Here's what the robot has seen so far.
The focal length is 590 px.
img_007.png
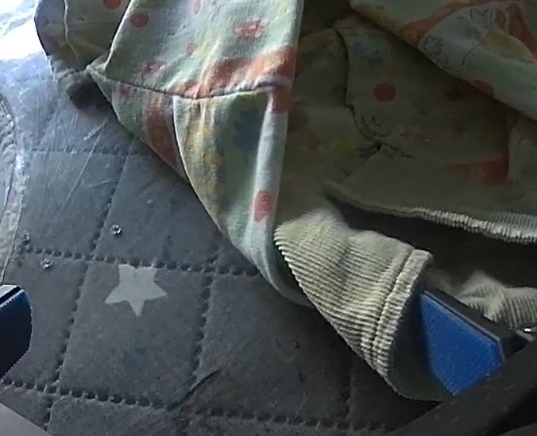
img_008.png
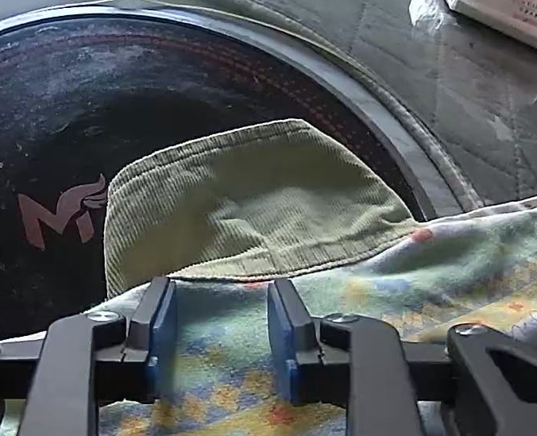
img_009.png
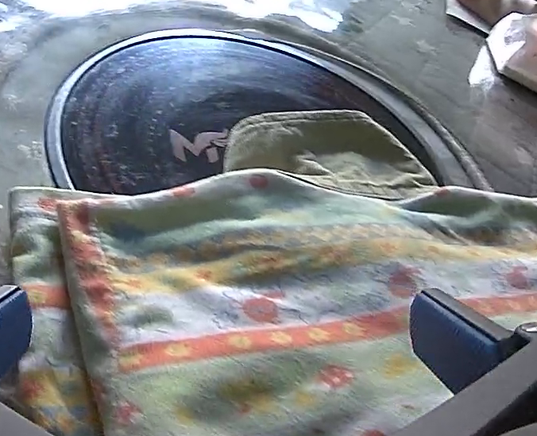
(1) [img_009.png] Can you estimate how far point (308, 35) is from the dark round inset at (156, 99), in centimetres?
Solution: 16.3 centimetres.
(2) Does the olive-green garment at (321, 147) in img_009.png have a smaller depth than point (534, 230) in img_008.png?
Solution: No.
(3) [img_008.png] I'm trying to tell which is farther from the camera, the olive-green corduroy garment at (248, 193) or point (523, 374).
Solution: The olive-green corduroy garment at (248, 193).
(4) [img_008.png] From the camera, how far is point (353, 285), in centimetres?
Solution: 19.7 centimetres.
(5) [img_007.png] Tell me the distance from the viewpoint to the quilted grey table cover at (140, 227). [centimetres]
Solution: 24.1 centimetres.
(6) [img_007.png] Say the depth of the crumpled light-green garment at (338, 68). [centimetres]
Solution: 24.8 centimetres.
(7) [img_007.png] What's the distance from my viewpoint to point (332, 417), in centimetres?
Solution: 18.6 centimetres.
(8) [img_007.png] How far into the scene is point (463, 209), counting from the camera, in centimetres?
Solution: 18.5 centimetres.
